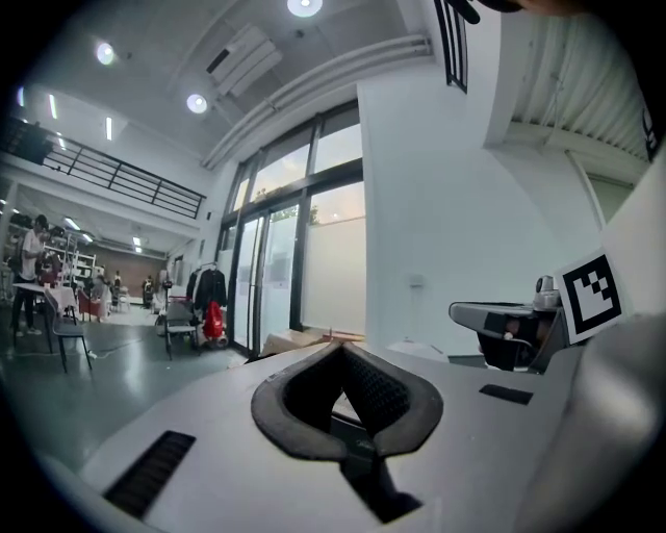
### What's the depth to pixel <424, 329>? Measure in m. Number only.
0.977

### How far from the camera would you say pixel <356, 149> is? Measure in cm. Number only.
192.3

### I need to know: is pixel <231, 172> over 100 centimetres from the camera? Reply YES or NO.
YES

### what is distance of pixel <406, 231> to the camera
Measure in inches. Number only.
44.9

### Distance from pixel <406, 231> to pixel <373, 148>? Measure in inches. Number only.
38.9

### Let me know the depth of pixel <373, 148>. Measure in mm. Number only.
1395

